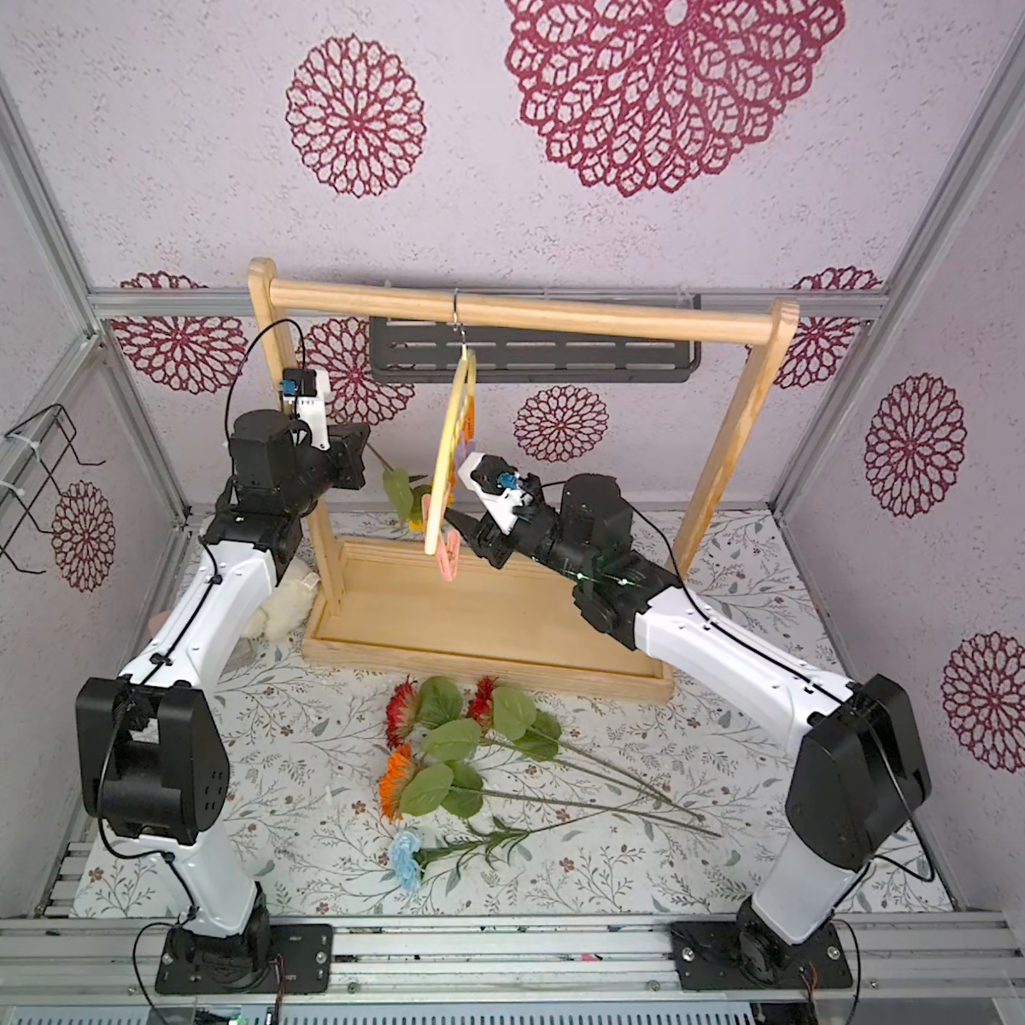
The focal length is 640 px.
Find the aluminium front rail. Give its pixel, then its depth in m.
(899, 956), 0.775 m
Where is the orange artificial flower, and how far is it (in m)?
(408, 787), 0.818 m
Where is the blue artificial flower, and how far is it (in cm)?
(407, 857), 78.8 cm
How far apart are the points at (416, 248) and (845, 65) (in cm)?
55.2
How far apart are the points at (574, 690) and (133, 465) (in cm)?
85.9
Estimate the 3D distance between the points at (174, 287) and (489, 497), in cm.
64.0
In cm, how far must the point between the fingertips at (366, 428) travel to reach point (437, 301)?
23.6
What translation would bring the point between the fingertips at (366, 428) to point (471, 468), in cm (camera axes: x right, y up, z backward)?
13.2, -8.2, 19.0
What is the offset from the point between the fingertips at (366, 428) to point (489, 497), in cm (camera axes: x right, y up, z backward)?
15.0, -11.1, 18.3
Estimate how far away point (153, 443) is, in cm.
113.3
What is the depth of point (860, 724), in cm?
51.9
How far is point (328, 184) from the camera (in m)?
0.836
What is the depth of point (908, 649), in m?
0.947
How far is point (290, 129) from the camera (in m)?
0.790
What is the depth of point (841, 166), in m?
0.825
